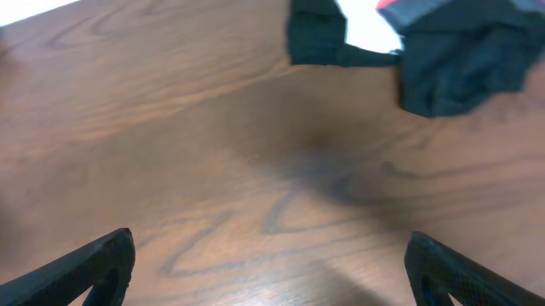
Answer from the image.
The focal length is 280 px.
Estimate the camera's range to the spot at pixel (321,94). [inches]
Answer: Approx. 16.1 inches.
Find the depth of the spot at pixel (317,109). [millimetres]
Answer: Approx. 401 millimetres.
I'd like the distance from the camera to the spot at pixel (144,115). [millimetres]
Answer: Approx. 440 millimetres.
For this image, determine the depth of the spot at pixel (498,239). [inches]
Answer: Approx. 12.1 inches.
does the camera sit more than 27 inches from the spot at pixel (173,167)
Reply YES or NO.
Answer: NO.
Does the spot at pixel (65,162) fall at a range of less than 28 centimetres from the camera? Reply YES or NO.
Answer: NO.
